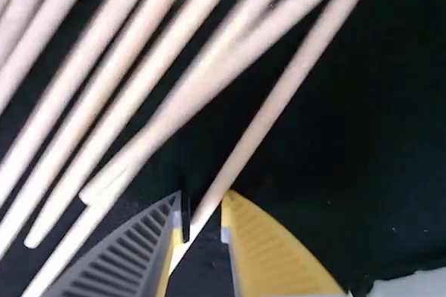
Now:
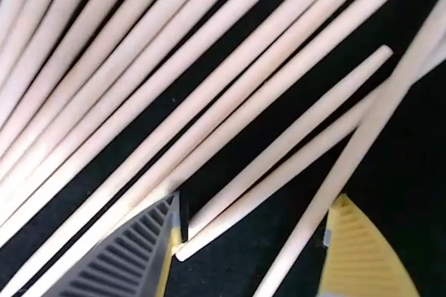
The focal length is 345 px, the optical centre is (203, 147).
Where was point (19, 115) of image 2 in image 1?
out of view
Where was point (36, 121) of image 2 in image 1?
out of view
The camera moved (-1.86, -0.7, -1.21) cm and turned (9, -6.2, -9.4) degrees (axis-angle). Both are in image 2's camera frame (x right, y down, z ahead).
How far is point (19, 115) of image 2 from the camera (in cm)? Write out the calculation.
Match in image 1: out of view, so can't triangulate
Depth ≈ 11.2 cm
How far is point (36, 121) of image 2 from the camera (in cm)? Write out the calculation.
Match in image 1: out of view, so can't triangulate
Depth ≈ 11.2 cm
